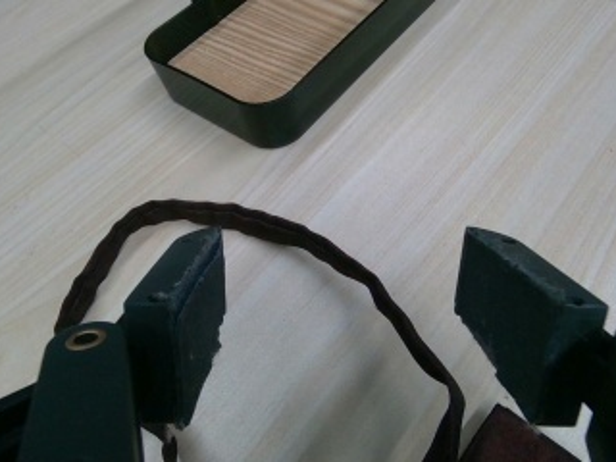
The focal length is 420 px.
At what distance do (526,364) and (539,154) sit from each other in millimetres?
146

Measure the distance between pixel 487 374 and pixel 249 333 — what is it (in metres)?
0.089

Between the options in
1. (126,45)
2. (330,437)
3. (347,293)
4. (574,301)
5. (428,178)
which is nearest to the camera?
(574,301)

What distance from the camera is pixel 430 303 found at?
0.534ft

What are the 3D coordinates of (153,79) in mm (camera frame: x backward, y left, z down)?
(-252, 94, -92)

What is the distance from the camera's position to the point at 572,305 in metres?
0.068

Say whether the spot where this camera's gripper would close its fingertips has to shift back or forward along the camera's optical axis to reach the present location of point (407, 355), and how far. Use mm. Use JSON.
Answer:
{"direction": "forward", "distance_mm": 41}

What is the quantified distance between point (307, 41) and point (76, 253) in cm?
16.7

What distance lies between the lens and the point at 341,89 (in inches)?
8.76

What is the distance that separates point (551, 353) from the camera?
2.77 inches

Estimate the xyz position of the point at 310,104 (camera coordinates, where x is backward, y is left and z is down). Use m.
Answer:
(-0.206, -0.001, -0.062)

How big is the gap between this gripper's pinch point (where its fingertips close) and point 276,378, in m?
0.067

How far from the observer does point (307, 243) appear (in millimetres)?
179

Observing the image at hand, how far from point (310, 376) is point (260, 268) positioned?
0.164 feet

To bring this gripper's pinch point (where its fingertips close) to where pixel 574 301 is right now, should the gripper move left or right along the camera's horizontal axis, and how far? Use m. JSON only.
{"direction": "right", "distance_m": 0.035}

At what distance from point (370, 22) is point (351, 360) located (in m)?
0.165

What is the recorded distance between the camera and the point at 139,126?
233 mm

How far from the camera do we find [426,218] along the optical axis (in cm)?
18.2

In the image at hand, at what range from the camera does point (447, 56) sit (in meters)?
0.231

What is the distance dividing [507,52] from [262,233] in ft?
0.550

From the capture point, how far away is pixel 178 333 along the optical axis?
0.071m

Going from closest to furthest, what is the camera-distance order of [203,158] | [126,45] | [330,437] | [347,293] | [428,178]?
[330,437] < [347,293] < [428,178] < [203,158] < [126,45]

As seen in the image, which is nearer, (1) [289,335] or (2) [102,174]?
(1) [289,335]

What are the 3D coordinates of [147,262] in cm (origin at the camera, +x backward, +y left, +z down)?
(-18.7, 7.2, 1.4)

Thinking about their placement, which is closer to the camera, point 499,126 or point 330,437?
point 330,437

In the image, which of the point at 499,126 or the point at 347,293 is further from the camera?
the point at 499,126

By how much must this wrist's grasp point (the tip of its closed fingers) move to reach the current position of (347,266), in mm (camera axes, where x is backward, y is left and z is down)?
(-59, -7, 7)
